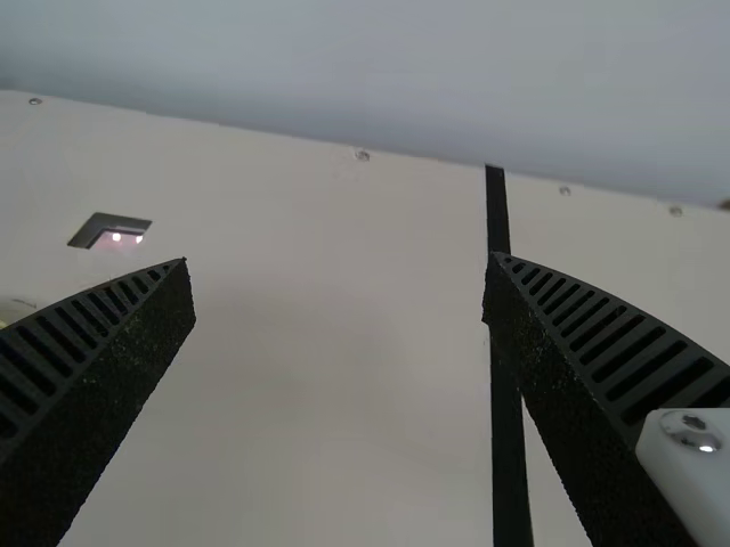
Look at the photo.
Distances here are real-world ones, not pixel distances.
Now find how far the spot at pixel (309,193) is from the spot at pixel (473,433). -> About 310 mm.
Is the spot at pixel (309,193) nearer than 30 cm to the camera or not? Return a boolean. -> False
